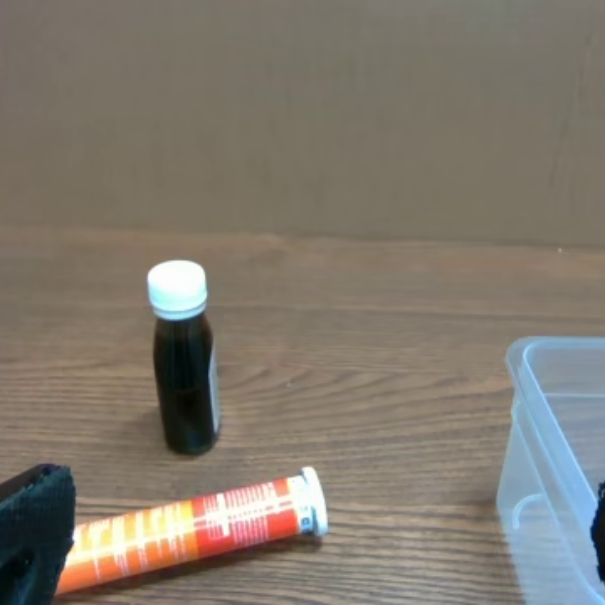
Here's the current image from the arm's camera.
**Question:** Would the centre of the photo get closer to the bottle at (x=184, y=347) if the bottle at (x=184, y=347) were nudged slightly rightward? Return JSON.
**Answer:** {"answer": "yes"}

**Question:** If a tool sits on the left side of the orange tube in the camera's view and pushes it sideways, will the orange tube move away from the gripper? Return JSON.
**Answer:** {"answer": "no"}

